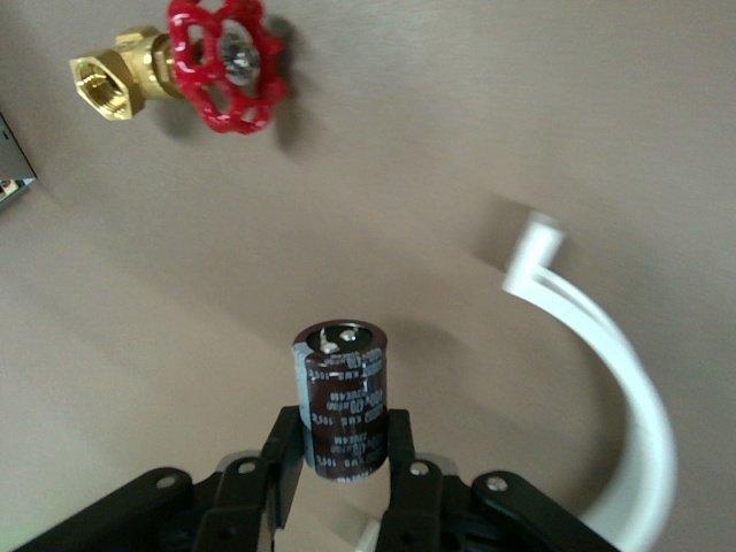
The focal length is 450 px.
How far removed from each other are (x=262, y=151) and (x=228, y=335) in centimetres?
9.2

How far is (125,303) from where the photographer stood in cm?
23.5

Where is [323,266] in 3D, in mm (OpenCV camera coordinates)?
(-21, -6, 195)

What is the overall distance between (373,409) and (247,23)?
13.2 centimetres

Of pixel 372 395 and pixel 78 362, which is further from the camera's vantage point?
pixel 78 362

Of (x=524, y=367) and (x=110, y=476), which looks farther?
(x=110, y=476)

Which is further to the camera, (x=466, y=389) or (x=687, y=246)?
(x=466, y=389)

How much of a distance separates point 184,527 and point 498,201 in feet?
0.46

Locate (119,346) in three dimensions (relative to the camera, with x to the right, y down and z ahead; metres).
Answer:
(-0.141, 0.037, 0.246)

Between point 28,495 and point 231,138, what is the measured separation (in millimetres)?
308

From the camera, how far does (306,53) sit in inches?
6.74

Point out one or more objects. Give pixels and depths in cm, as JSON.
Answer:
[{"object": "dark brown capacitor", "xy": [340, 385], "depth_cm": 13.1}, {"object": "red-handled brass valve", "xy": [220, 64], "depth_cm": 13.8}]

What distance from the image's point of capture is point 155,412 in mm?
253

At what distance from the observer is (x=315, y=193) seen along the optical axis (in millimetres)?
187

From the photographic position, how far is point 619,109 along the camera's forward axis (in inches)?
5.76

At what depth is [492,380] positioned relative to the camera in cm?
18.8

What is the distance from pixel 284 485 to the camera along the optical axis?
0.13 meters

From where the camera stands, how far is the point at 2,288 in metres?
0.26
